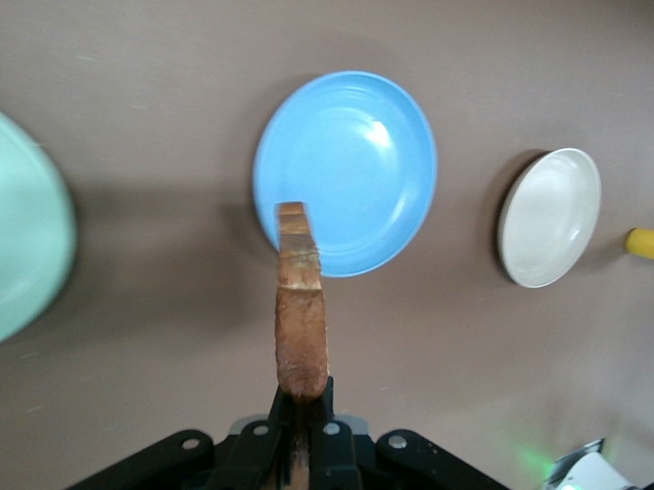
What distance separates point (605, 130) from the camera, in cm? 58.7 cm
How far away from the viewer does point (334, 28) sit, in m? 0.363 m
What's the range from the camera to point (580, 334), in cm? 72.9 cm
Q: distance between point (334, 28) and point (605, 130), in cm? 46.6 cm
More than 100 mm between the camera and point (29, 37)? Yep
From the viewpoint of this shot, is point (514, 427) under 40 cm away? Nope
